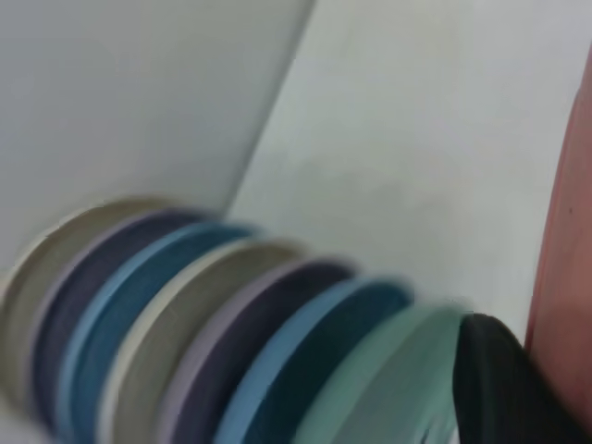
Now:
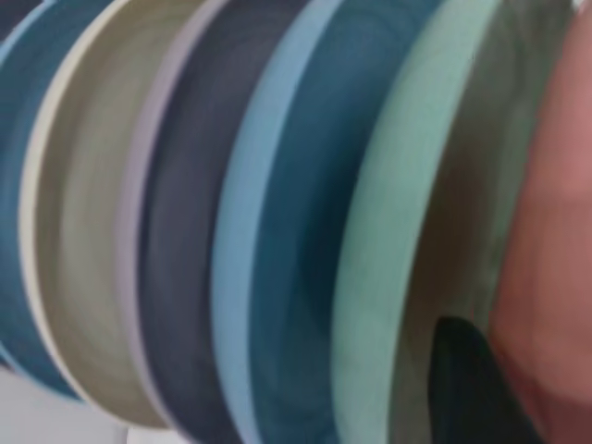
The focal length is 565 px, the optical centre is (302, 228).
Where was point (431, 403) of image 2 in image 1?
on the gripper
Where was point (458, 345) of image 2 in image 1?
on the gripper
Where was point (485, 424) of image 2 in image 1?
on the gripper
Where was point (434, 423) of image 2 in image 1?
on the gripper
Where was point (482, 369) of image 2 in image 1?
on the gripper
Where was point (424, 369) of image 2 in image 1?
on the gripper
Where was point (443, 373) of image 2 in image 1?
on the gripper
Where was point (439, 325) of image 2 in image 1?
on the gripper
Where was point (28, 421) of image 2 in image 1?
out of view
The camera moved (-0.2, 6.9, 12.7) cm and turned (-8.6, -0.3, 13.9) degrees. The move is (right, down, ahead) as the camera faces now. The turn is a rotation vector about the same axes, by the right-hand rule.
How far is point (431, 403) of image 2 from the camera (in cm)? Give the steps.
Match in image 1: it moves with the camera, so can't triangulate
Estimated depth ~ 9.4 cm
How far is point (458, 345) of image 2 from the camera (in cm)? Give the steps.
Match in image 1: it moves with the camera, so can't triangulate
Estimated depth ~ 10.7 cm
